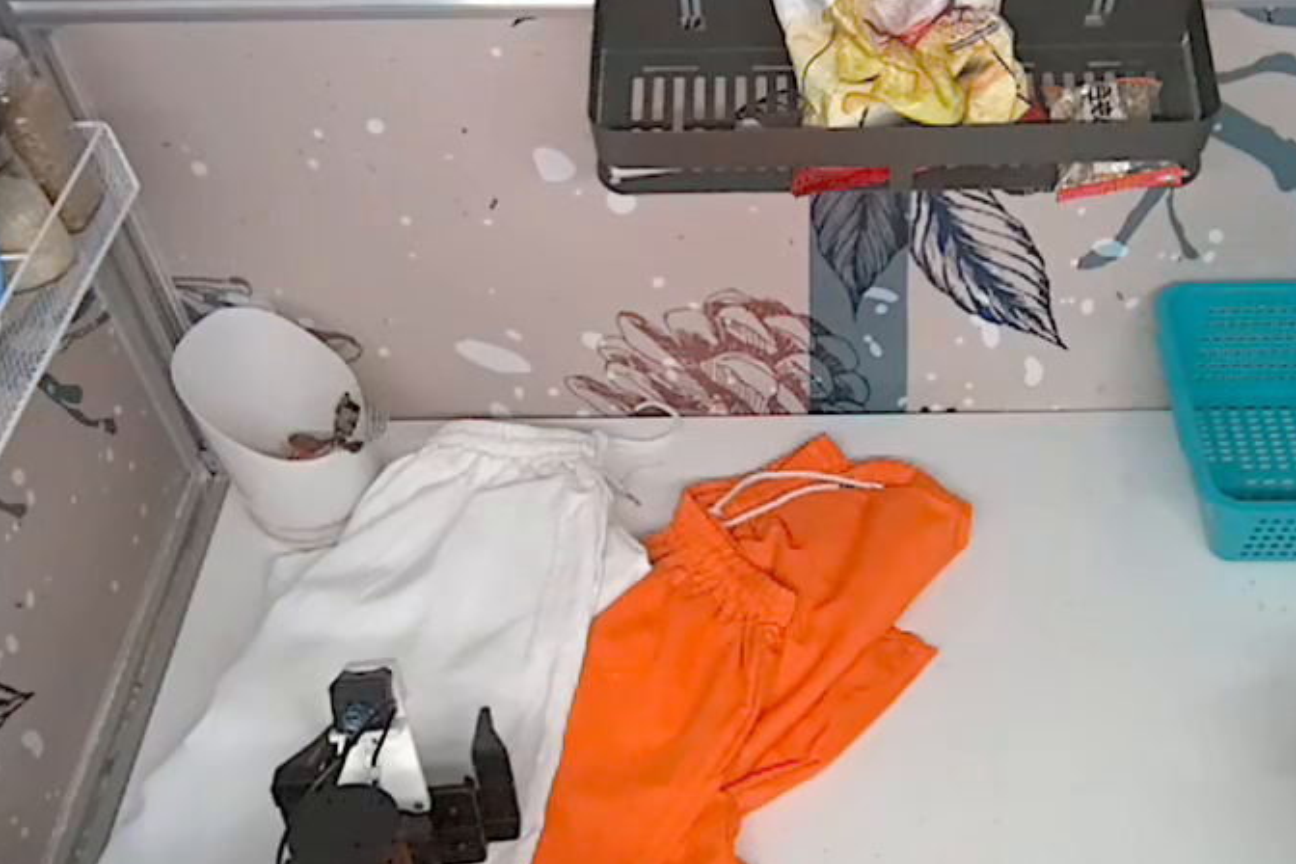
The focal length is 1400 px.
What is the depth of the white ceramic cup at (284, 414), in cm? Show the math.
Physical size ≈ 19.7 cm
Opposite edges: (221, 303), (346, 525)
Size in the image = √((346 − 221)² + (525 − 303)²) = 255 px
Depth = focal length × physical size ÷ size in the image = 1400 × 19.7 ÷ 255 = 108.2 cm
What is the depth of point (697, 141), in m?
0.938
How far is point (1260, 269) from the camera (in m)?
1.200
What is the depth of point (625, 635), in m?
1.021
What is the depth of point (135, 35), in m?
1.011
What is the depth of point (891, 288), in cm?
120.5
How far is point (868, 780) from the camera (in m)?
1.011
